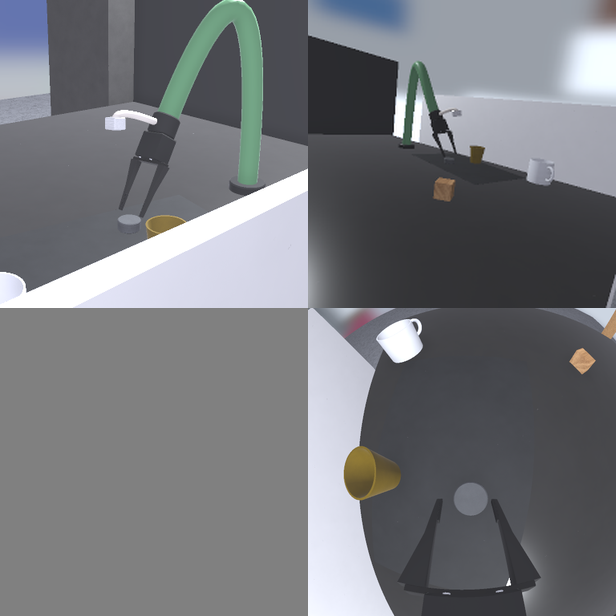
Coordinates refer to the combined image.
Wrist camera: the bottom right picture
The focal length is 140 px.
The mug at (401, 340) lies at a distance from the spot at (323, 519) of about 58.8 cm.
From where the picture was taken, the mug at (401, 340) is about 19.7 cm away.
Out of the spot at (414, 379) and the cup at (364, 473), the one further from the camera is the spot at (414, 379).
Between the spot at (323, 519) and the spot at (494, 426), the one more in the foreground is the spot at (494, 426).
